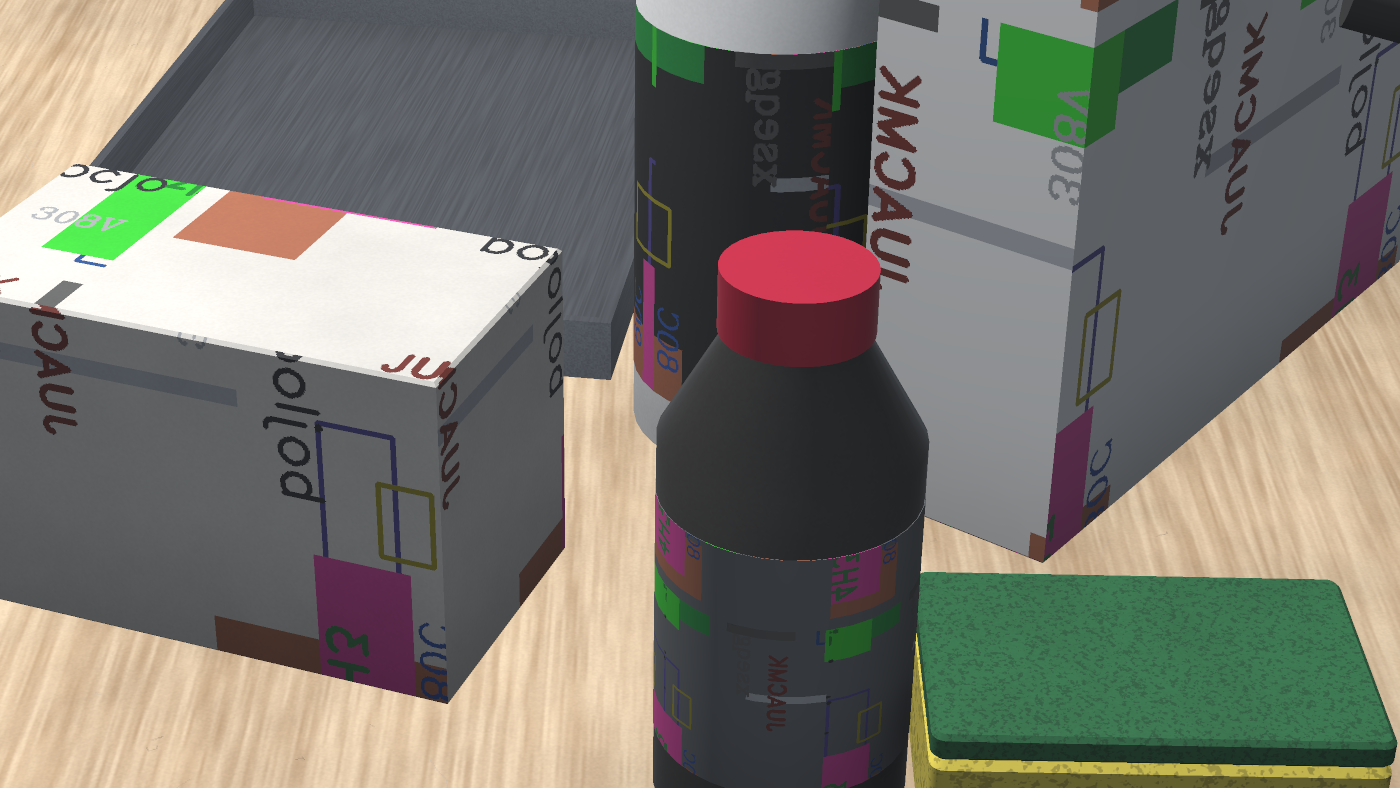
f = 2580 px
Is the spot at (19, 276) or the bottle at (788, 533) the nearer one?
Answer: the bottle at (788, 533)
From this vantage point, how far off is the box at (277, 426)?
Answer: 21.0 inches
which one closer to camera, the spot at (1321, 546) or the sponge at (1142, 684)?
Answer: the sponge at (1142, 684)
At what distance from the camera does the spot at (110, 500) appear?
Answer: 22.0 inches
Need depth of the spot at (961, 736) from the camera.
Answer: 19.4 inches
